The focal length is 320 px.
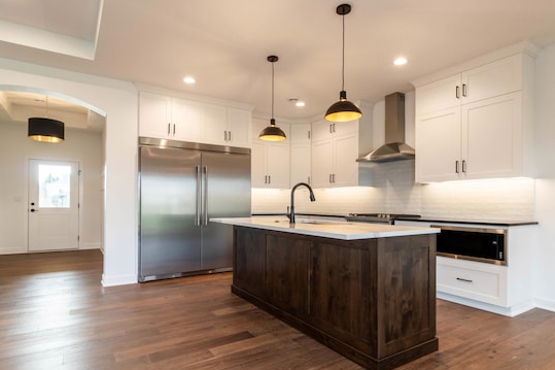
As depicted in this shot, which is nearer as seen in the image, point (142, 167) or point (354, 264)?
point (354, 264)

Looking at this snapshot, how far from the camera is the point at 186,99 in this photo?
4962mm

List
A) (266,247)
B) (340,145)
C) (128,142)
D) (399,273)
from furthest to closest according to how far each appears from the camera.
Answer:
1. (340,145)
2. (128,142)
3. (266,247)
4. (399,273)

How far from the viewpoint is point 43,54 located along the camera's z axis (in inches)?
139

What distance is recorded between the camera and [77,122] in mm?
7014

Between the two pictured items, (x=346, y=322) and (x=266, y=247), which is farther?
(x=266, y=247)

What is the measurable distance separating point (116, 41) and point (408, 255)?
3.43 m

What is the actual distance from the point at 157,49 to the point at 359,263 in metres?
3.03

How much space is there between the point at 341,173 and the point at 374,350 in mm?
3748

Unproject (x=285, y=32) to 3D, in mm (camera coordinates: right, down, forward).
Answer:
(74, -1465, 3163)

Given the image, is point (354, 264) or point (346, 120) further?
point (346, 120)

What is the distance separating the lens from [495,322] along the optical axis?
3091 mm

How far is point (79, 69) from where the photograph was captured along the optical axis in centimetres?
403

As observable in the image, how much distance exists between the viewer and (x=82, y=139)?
763cm

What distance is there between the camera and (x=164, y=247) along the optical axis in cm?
462

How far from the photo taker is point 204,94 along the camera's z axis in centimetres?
497

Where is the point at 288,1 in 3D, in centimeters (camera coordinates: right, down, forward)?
(9, -149, 269)

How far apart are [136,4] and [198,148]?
2452 millimetres

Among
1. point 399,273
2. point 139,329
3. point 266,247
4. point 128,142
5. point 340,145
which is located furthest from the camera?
point 340,145

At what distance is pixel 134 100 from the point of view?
4.57 m

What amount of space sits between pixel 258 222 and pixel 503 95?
2.94 m

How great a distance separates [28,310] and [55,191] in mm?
4989

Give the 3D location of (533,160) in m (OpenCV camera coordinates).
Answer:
(2.78, -0.26, 3.63)
